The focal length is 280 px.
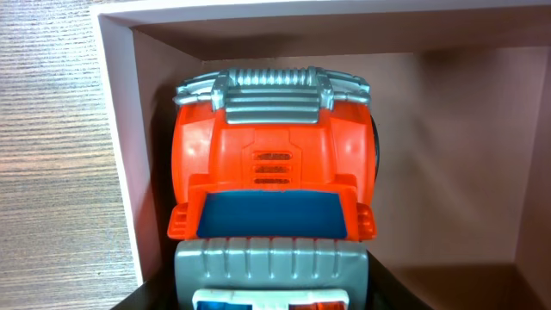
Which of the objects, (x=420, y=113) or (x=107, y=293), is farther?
(x=107, y=293)

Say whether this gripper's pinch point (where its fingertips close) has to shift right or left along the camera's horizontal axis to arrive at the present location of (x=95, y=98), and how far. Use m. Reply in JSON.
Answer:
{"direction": "left", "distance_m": 0.099}

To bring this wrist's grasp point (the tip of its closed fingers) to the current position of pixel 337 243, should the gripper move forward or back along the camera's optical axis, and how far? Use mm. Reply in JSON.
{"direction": "back", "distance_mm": 27}

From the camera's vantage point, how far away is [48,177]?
0.536 ft

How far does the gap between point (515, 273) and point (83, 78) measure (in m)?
0.291

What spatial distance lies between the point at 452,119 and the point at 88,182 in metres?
0.216

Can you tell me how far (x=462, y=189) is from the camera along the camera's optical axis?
16.9 centimetres

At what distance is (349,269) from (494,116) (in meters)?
0.151

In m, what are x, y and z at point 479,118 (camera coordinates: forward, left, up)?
(0.159, -0.117, 0.021)

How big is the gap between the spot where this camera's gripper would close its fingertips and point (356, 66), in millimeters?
109

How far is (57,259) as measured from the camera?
0.175m

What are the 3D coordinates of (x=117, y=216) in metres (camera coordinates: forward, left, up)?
(0.169, 0.097, -0.037)

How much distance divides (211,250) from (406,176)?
137 millimetres

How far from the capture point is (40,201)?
0.546 feet

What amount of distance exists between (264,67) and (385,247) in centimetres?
13.1

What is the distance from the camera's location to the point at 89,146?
0.524ft

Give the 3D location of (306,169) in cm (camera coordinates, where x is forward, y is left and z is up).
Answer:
(7.7, -0.9, -0.4)

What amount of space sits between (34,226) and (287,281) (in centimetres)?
18.4

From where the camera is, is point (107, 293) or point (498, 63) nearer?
point (498, 63)

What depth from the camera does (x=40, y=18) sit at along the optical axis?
0.146m

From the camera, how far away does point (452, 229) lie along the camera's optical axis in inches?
6.89

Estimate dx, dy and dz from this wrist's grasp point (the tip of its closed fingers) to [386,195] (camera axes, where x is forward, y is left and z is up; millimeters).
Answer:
(73, -68, 10)

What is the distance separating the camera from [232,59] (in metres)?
0.149

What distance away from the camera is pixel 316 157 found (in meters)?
0.077
